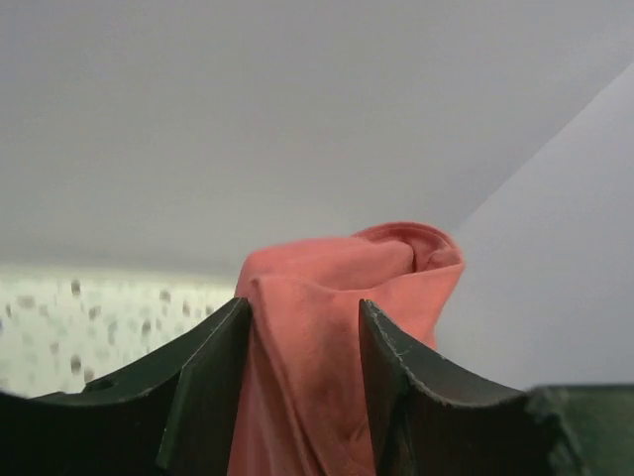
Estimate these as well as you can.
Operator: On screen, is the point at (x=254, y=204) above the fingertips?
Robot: yes
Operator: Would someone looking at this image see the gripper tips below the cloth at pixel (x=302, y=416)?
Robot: no
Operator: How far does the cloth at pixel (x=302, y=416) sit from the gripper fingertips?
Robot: approx 4cm
